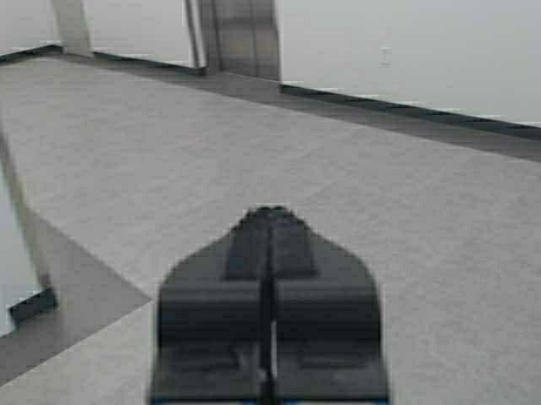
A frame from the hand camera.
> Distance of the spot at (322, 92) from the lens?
Around 411 centimeters.
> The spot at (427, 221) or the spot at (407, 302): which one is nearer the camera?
The spot at (407, 302), I think.
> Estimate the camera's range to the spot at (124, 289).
About 213 centimeters from the camera.
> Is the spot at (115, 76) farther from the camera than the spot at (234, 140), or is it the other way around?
The more distant is the spot at (115, 76).
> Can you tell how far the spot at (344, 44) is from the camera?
Its depth is about 378 centimeters.
